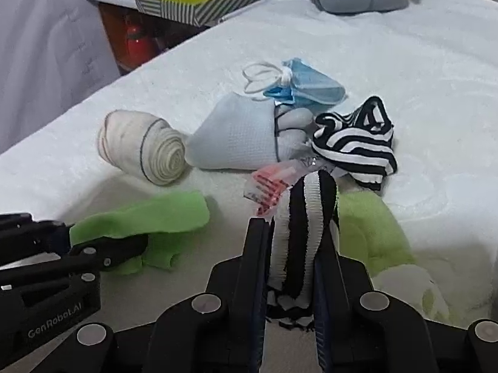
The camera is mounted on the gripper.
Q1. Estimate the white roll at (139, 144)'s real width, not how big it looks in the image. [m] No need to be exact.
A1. Approximately 0.05 metres.

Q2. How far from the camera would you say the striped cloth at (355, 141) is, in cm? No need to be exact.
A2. Somewhere near 22 centimetres.

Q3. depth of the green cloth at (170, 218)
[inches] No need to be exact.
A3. It's about 8 inches away.

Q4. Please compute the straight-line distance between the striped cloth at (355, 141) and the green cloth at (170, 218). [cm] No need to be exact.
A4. The distance is about 12 centimetres.

